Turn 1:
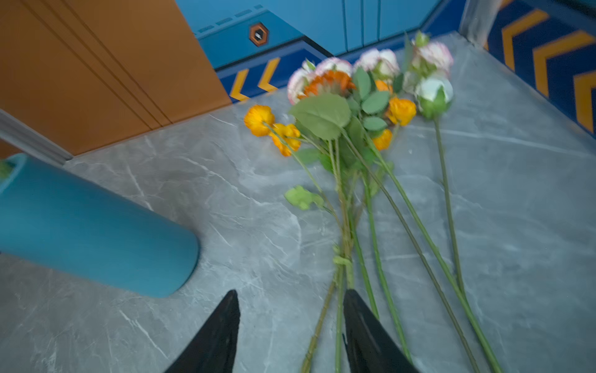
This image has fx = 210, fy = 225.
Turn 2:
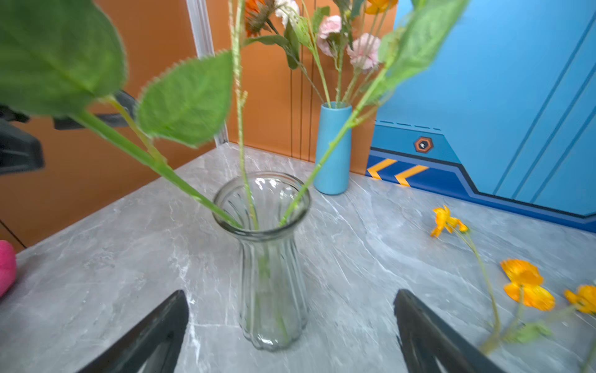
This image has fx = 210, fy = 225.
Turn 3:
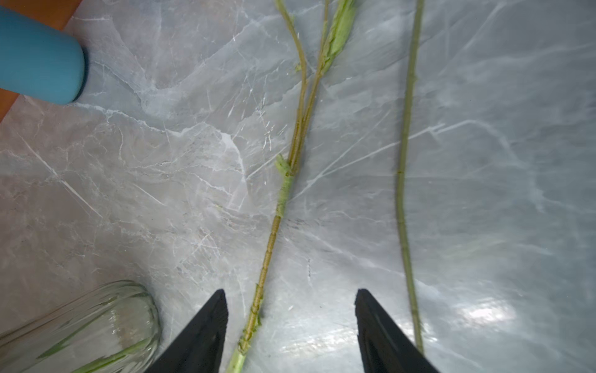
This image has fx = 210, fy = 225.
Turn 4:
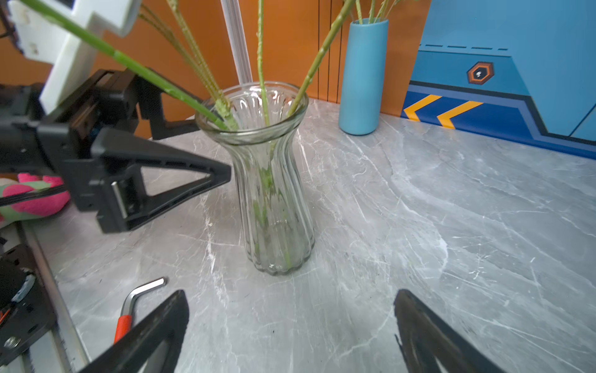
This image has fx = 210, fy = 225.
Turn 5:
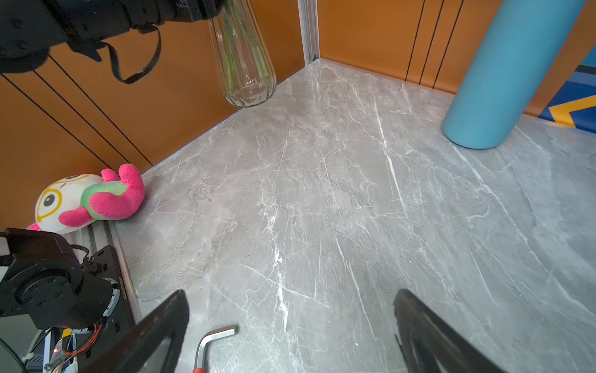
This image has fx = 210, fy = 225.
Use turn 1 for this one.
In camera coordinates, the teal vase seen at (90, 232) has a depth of 204mm.
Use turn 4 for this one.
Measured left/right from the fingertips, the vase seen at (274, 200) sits 15mm left.
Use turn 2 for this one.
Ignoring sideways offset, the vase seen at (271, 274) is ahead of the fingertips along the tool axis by 96mm.
